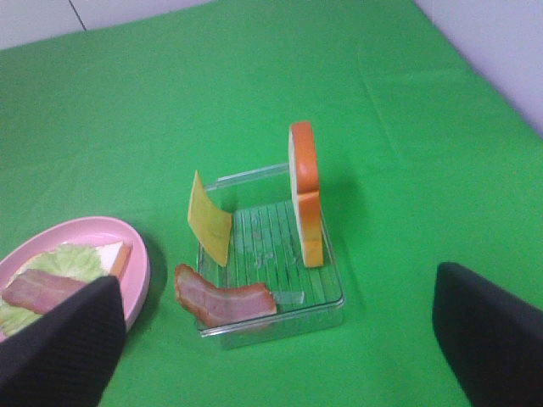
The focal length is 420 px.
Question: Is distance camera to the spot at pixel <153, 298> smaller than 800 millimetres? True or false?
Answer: True.

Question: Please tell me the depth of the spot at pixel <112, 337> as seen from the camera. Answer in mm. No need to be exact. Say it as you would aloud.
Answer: One hundred eleven millimetres.

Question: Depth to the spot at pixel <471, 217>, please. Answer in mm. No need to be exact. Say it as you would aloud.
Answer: Four hundred forty-three millimetres.

